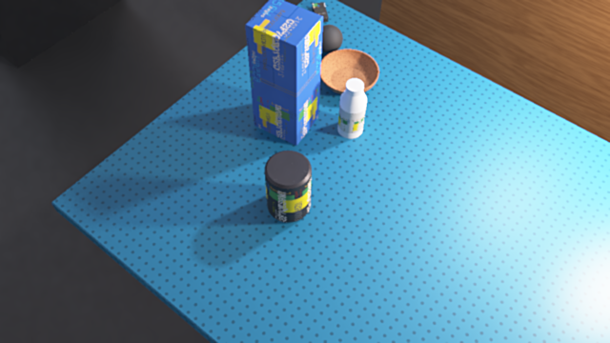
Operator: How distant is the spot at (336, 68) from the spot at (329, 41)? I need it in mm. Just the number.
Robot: 55
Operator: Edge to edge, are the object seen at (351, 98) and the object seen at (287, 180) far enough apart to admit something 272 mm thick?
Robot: No.
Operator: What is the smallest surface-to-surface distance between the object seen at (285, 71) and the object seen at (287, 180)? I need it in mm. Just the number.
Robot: 91
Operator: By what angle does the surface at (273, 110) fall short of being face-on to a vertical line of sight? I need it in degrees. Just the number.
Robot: 90
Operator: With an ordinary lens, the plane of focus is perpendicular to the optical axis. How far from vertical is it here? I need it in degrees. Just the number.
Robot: 55
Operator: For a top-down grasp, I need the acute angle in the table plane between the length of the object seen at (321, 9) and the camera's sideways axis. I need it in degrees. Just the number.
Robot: 80
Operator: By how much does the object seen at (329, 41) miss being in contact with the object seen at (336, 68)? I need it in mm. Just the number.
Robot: 13
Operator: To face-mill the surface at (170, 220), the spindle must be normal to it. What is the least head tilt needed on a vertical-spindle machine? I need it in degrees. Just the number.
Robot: 0
